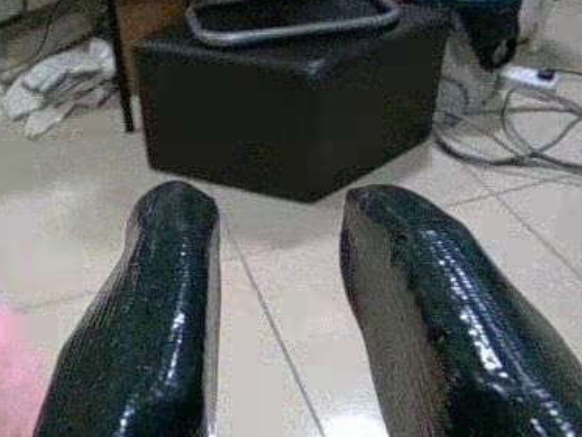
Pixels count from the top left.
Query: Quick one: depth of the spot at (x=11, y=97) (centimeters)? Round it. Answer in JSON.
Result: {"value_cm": 149}
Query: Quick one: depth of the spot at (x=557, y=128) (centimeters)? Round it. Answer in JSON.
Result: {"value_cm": 142}
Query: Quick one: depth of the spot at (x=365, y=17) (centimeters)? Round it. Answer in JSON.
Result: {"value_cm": 111}
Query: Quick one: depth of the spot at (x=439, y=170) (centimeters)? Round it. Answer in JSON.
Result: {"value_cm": 130}
